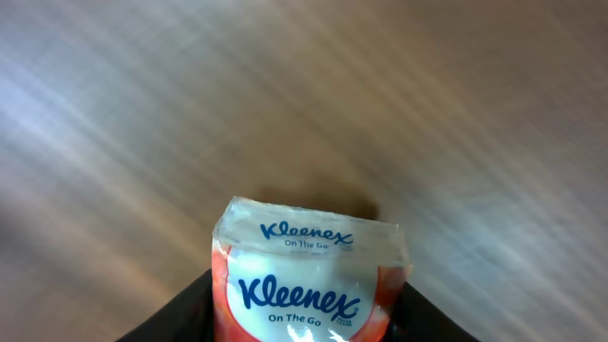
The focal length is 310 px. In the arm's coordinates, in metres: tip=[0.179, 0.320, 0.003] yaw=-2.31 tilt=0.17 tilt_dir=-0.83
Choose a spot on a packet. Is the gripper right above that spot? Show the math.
Packet: pixel (309, 265)
Going straight down, the gripper lands at: (300, 254)
Gap right in the image ≈ 0.001 m
Gap up in the image ≈ 0.020 m, after correcting for the viewing angle (in raw pixels, the point is below the landing spot)
Image right, in the arm's axes = (cos(yaw), sin(yaw)) = (cos(-2.31), sin(-2.31)) = (-0.674, -0.739)
Image up, in the arm's axes = (-sin(yaw), cos(yaw)) = (0.739, -0.674)
Move = gap right · image right + gap up · image up = 0.001 · (-0.674, -0.739) + 0.020 · (0.739, -0.674) = (0.014, -0.014) m
New position = tip + move = (0.179, 0.320) + (0.014, -0.014) = (0.193, 0.306) m
Length of the move = √(0.014² + (-0.014)²) = 0.01980 m
Lined up (within 0.02 m)? 0.01980 < 0.02, so yes
